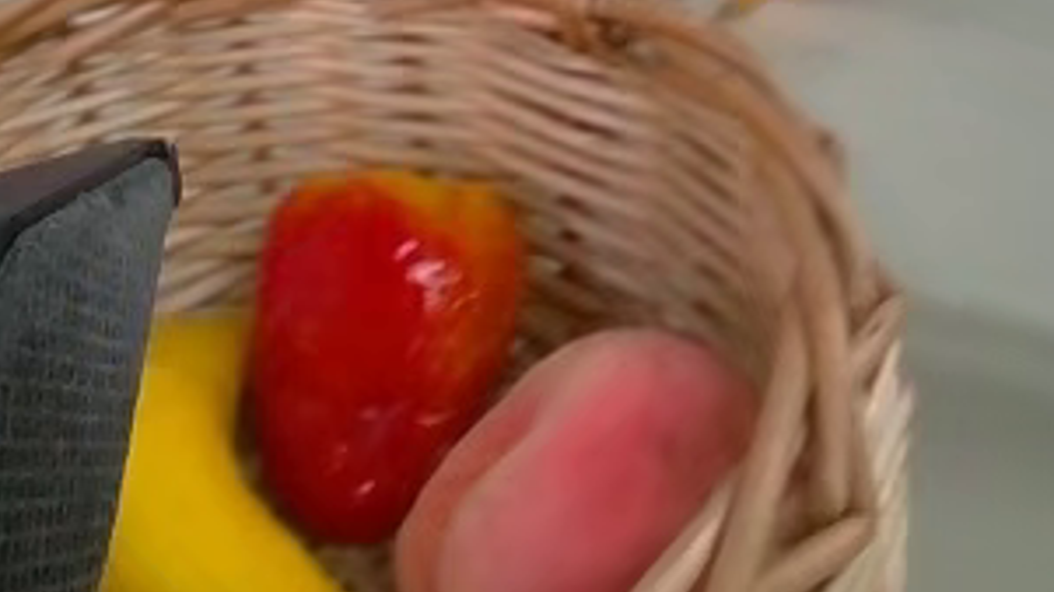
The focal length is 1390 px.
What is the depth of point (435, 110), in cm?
28.0
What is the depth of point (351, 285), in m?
0.254
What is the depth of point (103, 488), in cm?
8.7
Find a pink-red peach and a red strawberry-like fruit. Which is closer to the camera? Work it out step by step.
Pink-red peach: pixel (551, 509), depth ≈ 20.1 cm
Red strawberry-like fruit: pixel (393, 271), depth ≈ 25.4 cm
Depths: 20.1 < 25.4
Closer: pink-red peach
